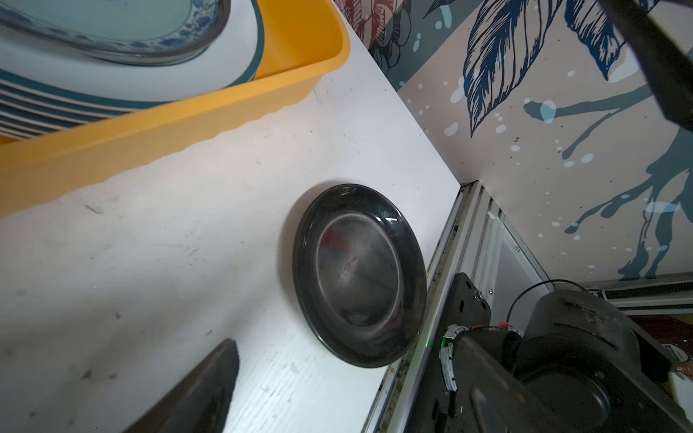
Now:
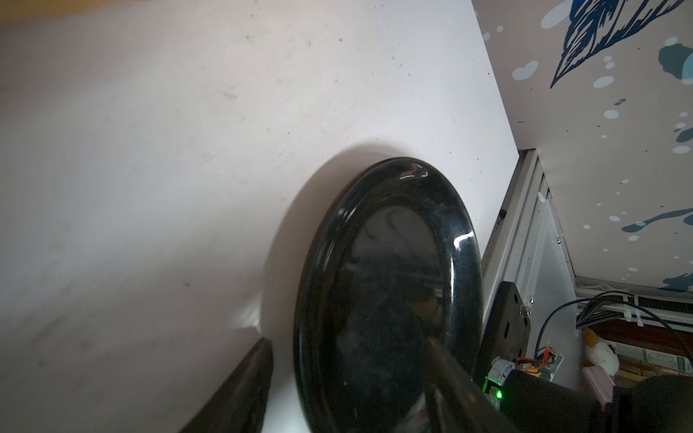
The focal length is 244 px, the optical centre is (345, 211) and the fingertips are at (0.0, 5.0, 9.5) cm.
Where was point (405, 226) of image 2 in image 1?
[351, 221]
